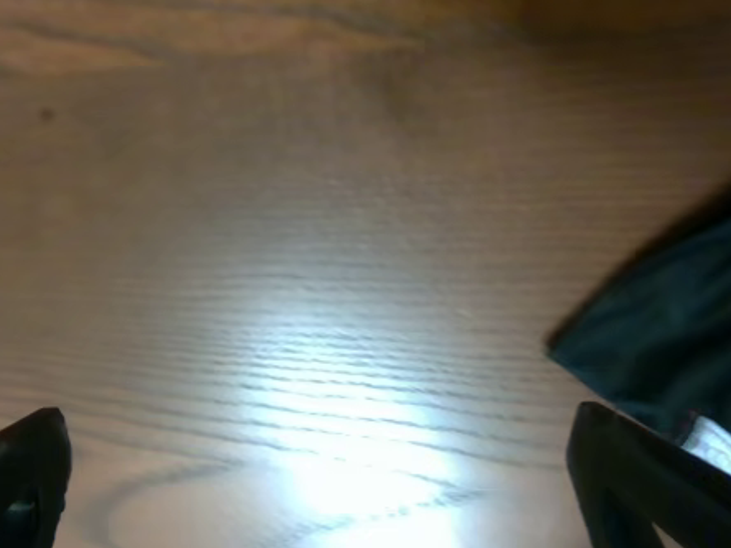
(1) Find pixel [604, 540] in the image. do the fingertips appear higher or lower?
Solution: higher
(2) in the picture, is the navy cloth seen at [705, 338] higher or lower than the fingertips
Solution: higher
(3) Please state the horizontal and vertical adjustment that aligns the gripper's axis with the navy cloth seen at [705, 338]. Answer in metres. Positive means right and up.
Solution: (+0.138, -0.034)
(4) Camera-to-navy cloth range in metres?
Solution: 0.188
